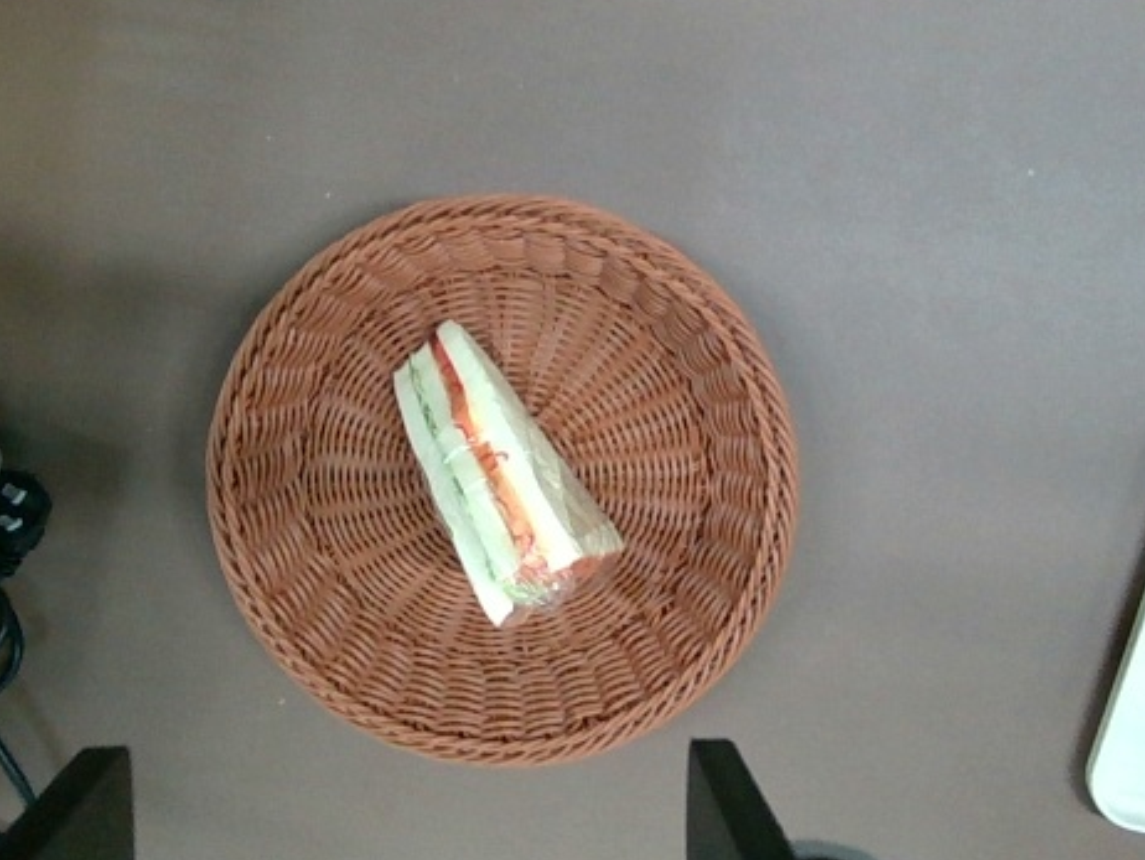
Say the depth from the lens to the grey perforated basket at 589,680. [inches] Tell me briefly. I can't see the grey perforated basket here.
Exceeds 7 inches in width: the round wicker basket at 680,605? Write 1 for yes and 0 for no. 1
